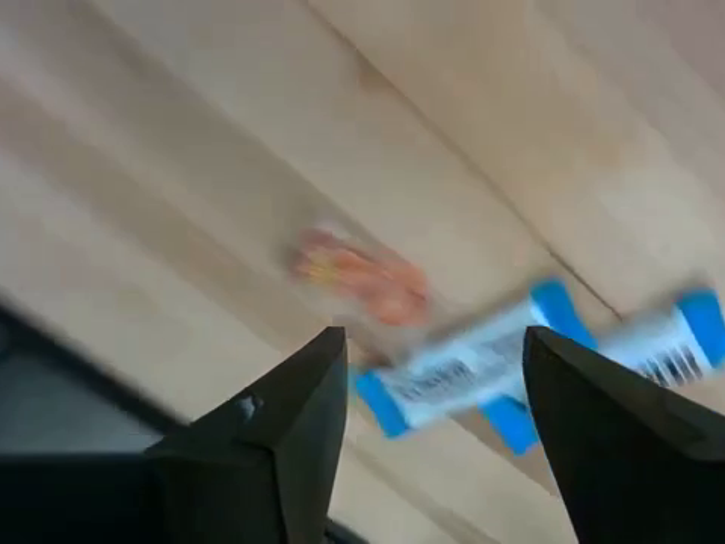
the point at (281, 162) z-depth ... 18.0 centimeters
the point at (561, 523) z-depth ... 23.5 centimeters
the point at (53, 138) z-depth ... 19.6 centimeters
